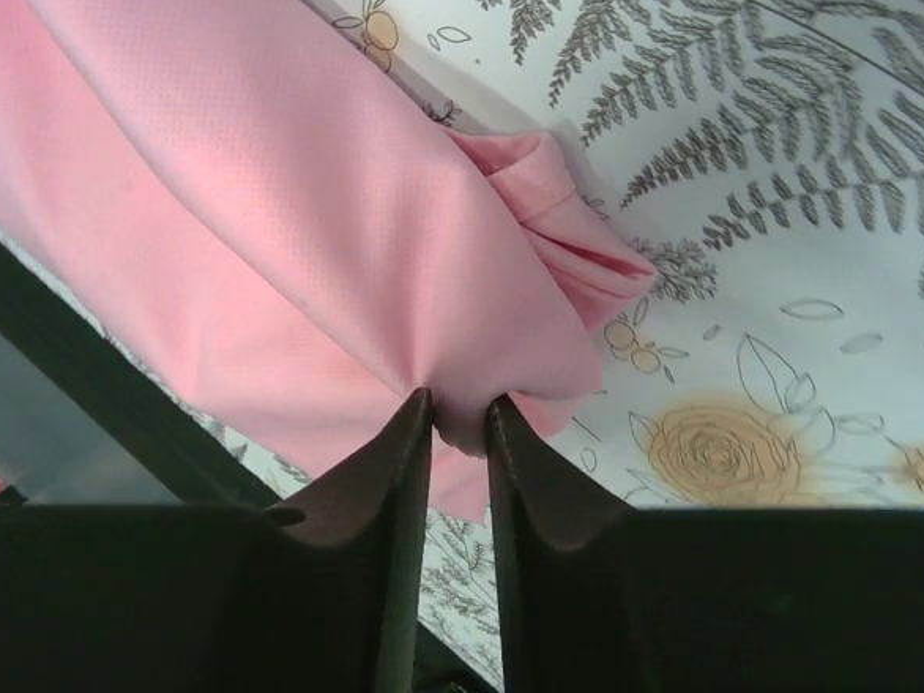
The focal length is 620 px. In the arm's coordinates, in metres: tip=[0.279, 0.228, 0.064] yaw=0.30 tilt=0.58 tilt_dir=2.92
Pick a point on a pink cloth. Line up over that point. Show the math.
Pink cloth: pixel (308, 251)
Going straight down, the gripper lands at: (458, 400)
Offset right in the picture ≈ -0.040 m
Offset up in the picture ≈ 0.030 m
Picture right, in the arm's axes = (cos(yaw), sin(yaw)) = (cos(0.30), sin(0.30)) = (0.955, 0.296)
Picture up, in the arm's axes = (-sin(yaw), cos(yaw)) = (-0.296, 0.955)
Move = offset right × picture right + offset up × picture up = -0.040 × (0.955, 0.296) + 0.030 × (-0.296, 0.955) = (-0.047, 0.017) m
Goal = tip + move = (0.279, 0.228) + (-0.047, 0.017) = (0.232, 0.245) m
Length of the move = √((-0.047)² + 0.017²) = 0.050 m
Lined up already (within 0.02 m)? 0.050 ≥ 0.02, so no
